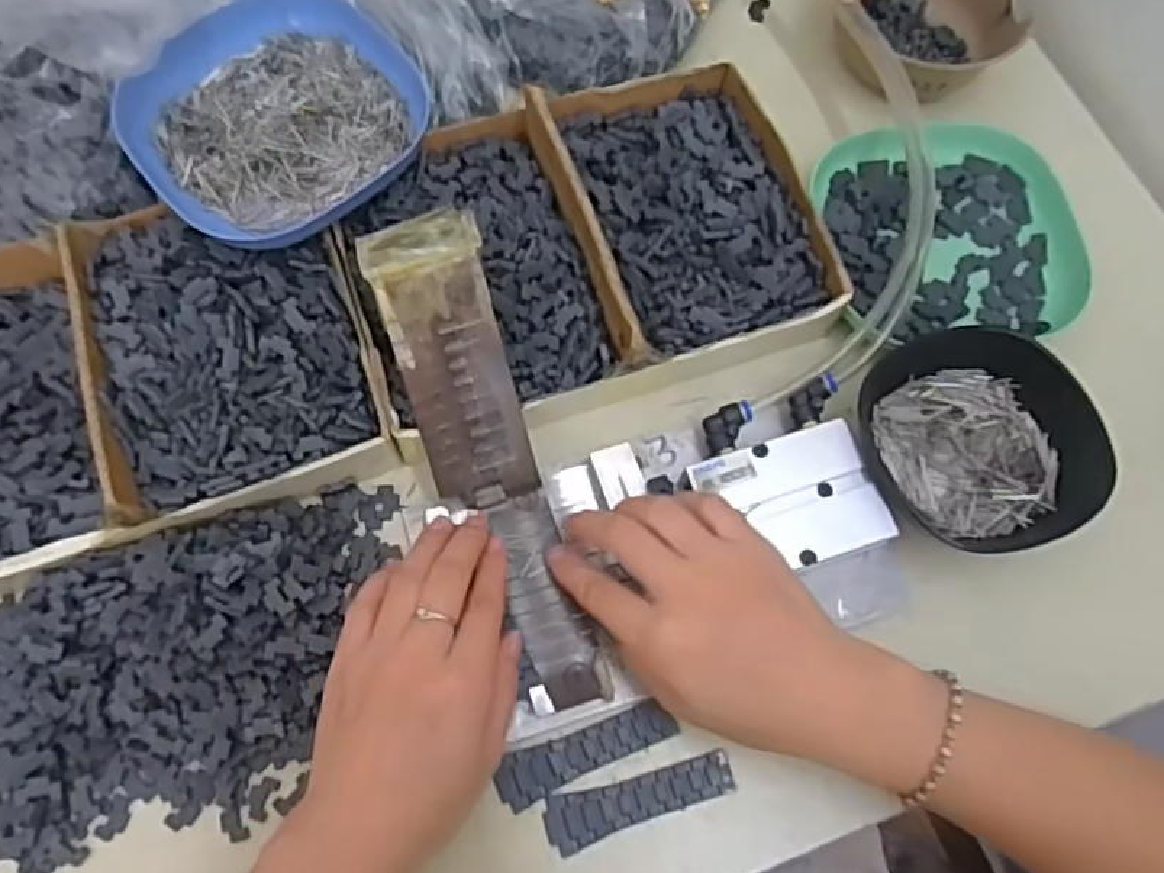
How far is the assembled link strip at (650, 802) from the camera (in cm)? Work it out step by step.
Endpoints: (544, 830), (731, 768)
Real span ~ 8.8 cm
Span in the image = sqrt((731 - 544)**2 + (830 - 768)**2) = 197 px
Focal length ~ 850 px
Depth = focal length * real span / span in the image = 850 * 8.8 / 197 = 38.0 cm
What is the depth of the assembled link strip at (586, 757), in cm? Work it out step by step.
Endpoints: (497, 793), (664, 714)
Real span ~ 8.5 cm
Span in the image = sqrt((664 - 497)**2 + (793 - 714)**2) = 185 px
Depth = focal length * real span / span in the image = 850 * 8.5 / 185 = 39.1 cm
